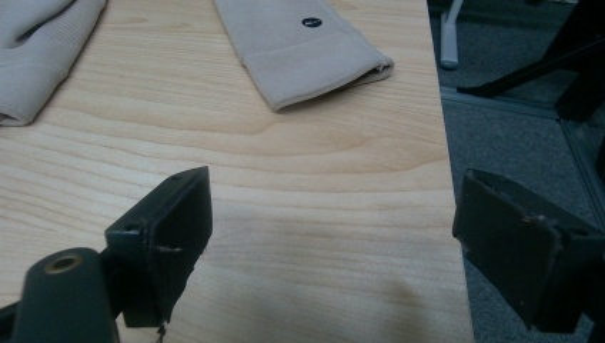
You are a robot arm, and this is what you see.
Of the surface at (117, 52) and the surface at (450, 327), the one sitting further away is the surface at (117, 52).
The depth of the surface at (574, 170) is 99.2cm.
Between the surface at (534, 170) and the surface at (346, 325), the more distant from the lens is the surface at (534, 170).
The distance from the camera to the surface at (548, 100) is 118.7cm.
